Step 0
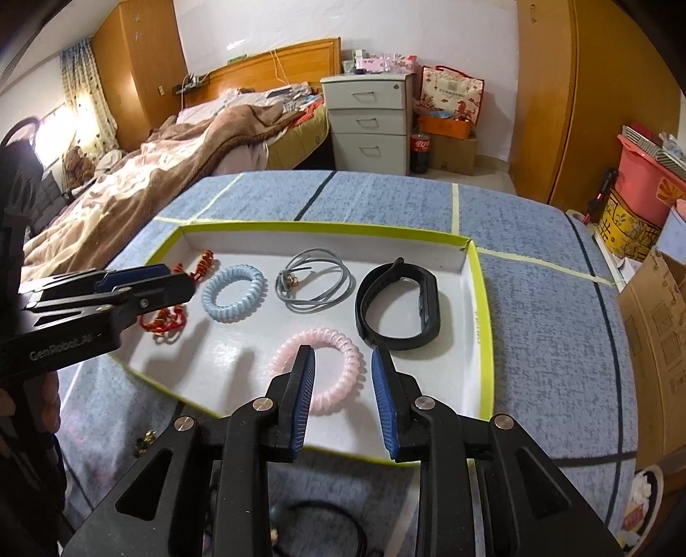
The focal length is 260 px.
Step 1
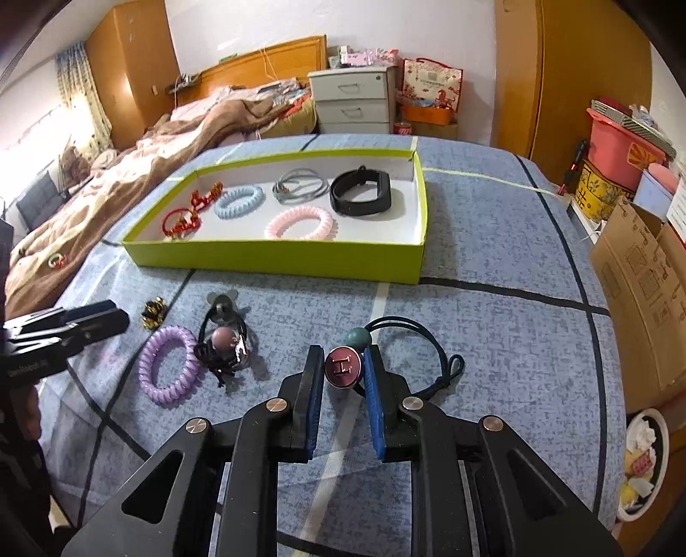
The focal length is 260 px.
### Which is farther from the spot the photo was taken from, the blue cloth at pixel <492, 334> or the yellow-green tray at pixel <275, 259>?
the yellow-green tray

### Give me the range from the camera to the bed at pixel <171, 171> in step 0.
66.7 cm

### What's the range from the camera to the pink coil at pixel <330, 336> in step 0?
16.3 cm

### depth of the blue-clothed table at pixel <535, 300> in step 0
16.6 cm

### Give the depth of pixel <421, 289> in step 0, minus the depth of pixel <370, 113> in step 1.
-94.3 cm

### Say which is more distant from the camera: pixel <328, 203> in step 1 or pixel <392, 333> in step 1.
pixel <328, 203> in step 1

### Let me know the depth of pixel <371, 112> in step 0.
102.6 cm

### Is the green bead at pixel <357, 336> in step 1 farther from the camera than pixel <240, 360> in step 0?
no

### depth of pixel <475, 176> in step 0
130.4 cm

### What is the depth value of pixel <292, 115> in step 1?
105.7 cm

